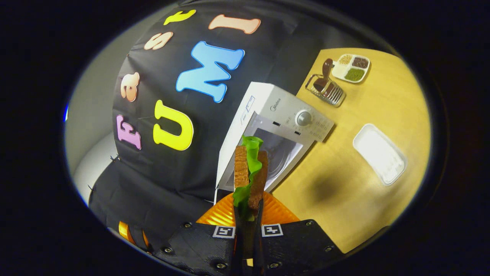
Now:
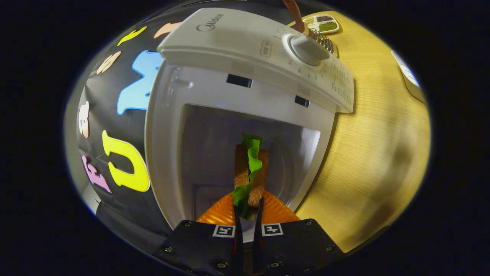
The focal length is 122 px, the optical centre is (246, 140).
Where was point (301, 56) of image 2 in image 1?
[299, 122]
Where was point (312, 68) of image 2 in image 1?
[302, 126]
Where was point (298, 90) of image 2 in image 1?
[298, 129]
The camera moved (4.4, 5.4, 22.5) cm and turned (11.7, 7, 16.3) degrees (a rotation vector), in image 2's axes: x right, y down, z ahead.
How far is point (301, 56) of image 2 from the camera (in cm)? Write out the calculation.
Same point in image 1: (299, 122)
Lens distortion: too large to triangulate
Depth by eye ≈ 7.0 cm
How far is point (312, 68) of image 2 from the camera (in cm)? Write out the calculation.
Same point in image 1: (302, 126)
Lens distortion: too large to triangulate
Depth by eye ≈ 7.9 cm
